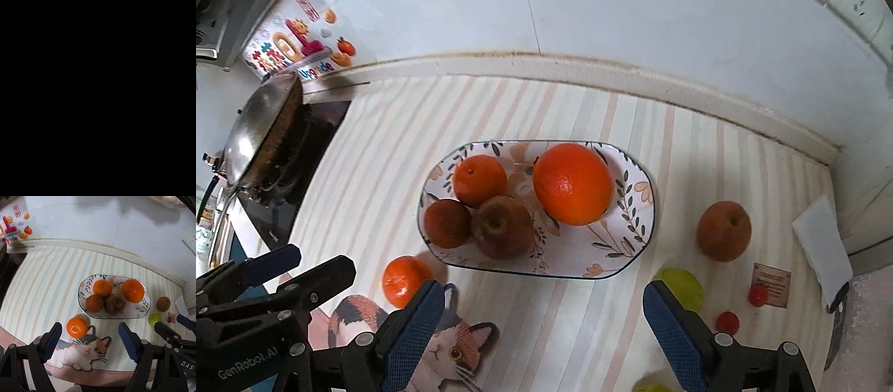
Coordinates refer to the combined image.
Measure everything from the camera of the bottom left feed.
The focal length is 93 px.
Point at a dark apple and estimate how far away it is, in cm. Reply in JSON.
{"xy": [114, 304], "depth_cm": 26.0}
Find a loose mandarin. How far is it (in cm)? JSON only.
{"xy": [77, 329], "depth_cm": 24.5}
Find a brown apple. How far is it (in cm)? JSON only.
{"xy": [163, 304], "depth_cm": 29.0}
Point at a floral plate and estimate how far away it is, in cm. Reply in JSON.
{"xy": [147, 301], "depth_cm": 31.4}
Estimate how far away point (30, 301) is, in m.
0.308
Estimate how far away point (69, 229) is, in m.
0.314
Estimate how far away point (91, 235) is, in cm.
33.2
